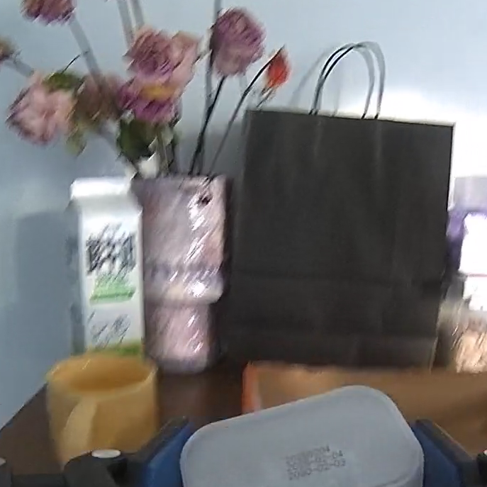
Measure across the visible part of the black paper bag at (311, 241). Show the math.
True size ≈ 26.3 cm
Edge pixels: (228, 238), (449, 248)
Size in pixels = sqrt((449 - 228)^2 + (248 - 238)^2) = 221 px
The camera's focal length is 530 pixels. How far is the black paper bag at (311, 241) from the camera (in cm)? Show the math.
Depth = focal length * true size / size in pixels = 530 * 26.3 / 221 = 63.1 cm
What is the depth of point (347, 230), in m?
0.62
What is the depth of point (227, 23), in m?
0.49
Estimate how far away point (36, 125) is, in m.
0.46
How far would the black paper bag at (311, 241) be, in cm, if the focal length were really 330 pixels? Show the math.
Depth = focal length * true size / size in pixels = 330 * 26.3 / 221 = 39.3 cm
